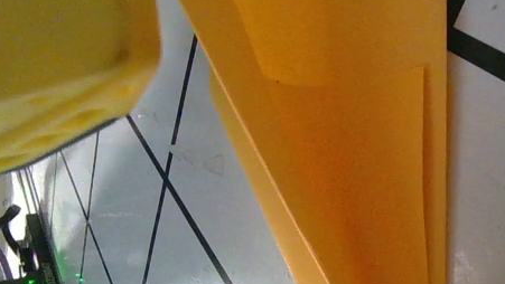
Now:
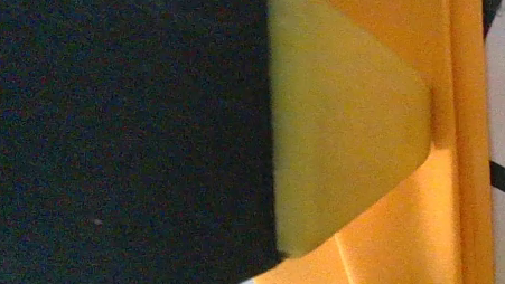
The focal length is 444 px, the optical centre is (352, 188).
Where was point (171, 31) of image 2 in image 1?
out of view
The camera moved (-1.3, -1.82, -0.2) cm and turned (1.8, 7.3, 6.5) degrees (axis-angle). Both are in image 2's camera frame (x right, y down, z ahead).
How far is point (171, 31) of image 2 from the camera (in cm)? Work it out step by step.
In image 1: out of view, so can't triangulate
Depth by eye ≈ 4.8 cm
